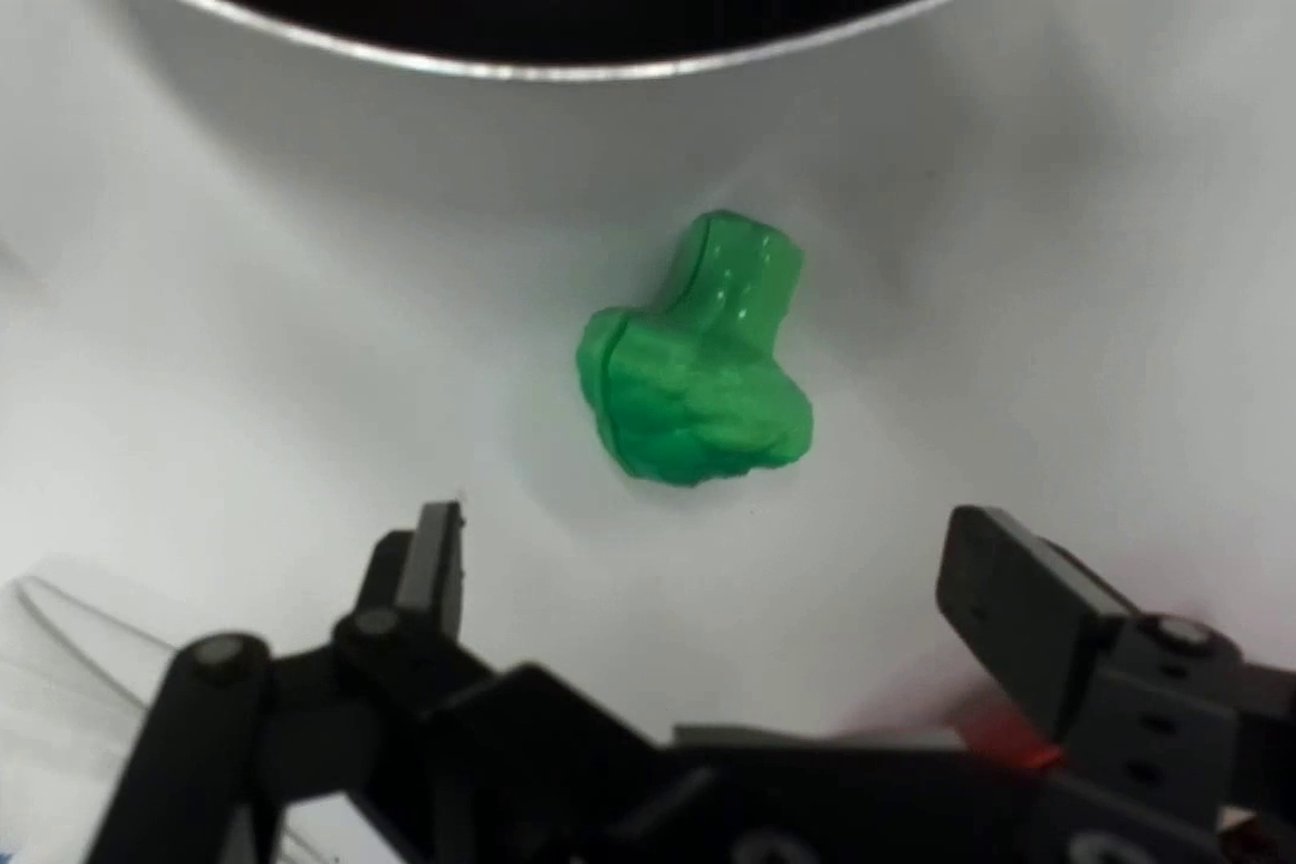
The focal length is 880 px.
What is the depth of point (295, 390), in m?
0.238
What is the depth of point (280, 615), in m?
0.263
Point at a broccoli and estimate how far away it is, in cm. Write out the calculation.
Position in the image: (687, 372)
Edges: (684, 232), (701, 482)
Span in pixels = sqrt((701 - 684)^2 + (482 - 232)^2) = 251 px
Actual span ≈ 5.6 cm
Distance from the camera = focal length * actual span / span in pixels = 880 * 5.6 / 251 = 19.6 cm
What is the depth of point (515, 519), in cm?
24.7
